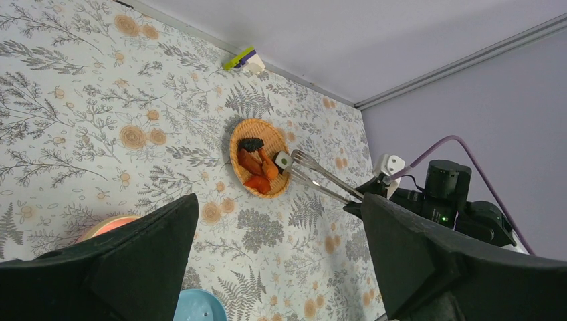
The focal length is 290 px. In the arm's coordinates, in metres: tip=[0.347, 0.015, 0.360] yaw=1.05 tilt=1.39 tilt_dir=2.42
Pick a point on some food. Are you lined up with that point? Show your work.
Food: at (259, 183)
Going straight down, the gripper lands at: (89, 255)
Error right in the image: about 0.257 m
Error up in the image: about 0.161 m
Image right, in the arm's axes = (cos(yaw), sin(yaw)) = (cos(1.05), sin(1.05)) = (0.498, 0.867)
Image up, in the arm's axes = (-sin(yaw), cos(yaw)) = (-0.867, 0.498)
Move = error right * image right + error up * image up = 0.257 * (0.498, 0.867) + 0.161 * (-0.867, 0.498) = (-0.012, 0.303) m
Target = tip + move = (0.347, 0.015) + (-0.012, 0.303) = (0.335, 0.318) m
Length of the move = sqrt((-0.012)^2 + 0.303^2) = 0.303 m
Lined up (within 0.02 m)? 0.303 >= 0.02, so no
